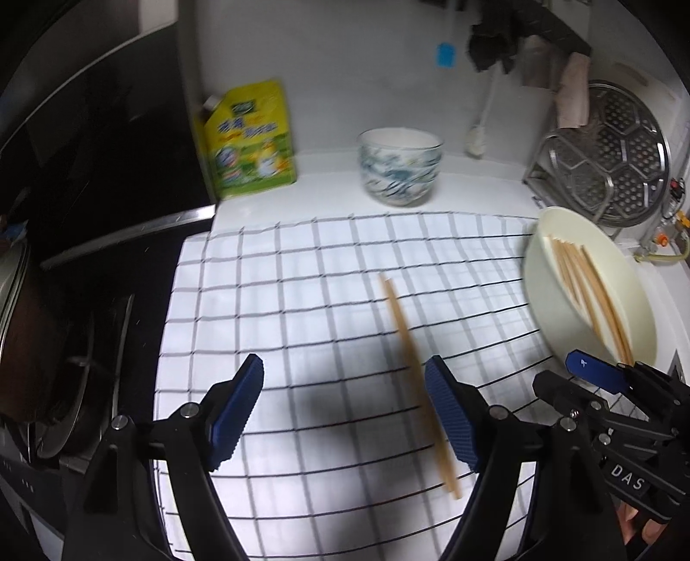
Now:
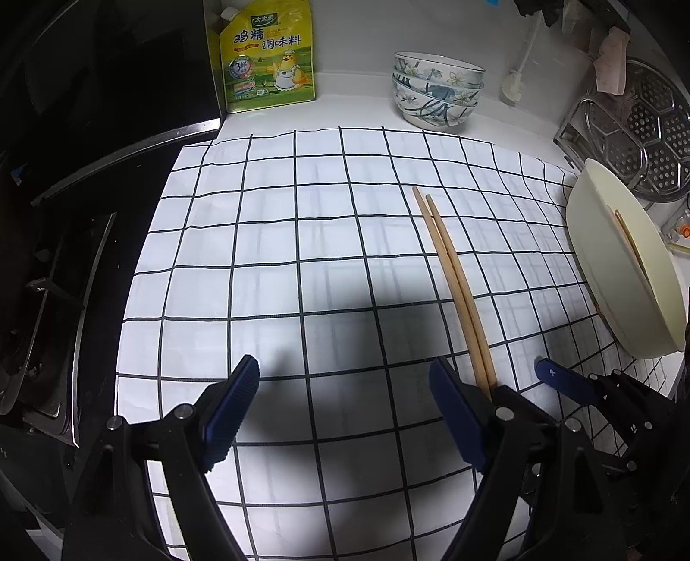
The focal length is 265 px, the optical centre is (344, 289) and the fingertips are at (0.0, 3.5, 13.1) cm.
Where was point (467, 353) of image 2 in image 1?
[414, 408]
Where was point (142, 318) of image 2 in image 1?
[172, 390]
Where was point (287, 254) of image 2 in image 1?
[277, 342]
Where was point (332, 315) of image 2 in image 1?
[312, 387]
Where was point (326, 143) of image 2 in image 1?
[304, 238]
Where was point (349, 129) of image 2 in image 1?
[322, 221]
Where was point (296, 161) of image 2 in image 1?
[280, 257]
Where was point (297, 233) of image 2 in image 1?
[283, 323]
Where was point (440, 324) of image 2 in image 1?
[391, 388]
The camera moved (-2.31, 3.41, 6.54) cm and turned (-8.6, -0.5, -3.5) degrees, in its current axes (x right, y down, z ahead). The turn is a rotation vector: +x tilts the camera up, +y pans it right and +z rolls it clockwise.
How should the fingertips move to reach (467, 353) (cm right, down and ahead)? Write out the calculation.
Same point in image 1: (414, 408)
Lens distortion: too large to triangulate
Depth ≈ 16.1 cm
Right of the camera ≈ 8.3 cm
Down from the camera ≈ 4.3 cm
Offset = (right, down, depth) − fingertips = (8.3, 4.3, 16.1) − (0.0, 3.5, 13.1) = (8.3, 0.8, 3.0) cm
If I closed now, would that point be between the fingertips? no
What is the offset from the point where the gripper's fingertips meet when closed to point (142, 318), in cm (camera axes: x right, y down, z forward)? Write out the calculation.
Same point in image 1: (172, 390)
Lens distortion: too large to triangulate
Depth ≈ 14.2 cm
Right of the camera ≈ -13.9 cm
Down from the camera ≈ 2.0 cm
Offset = (right, down, depth) − fingertips = (-13.9, 2.0, 14.2) − (0.0, 3.5, 13.1) = (-13.9, -1.5, 1.1) cm
If I closed now, would that point be between the fingertips? no
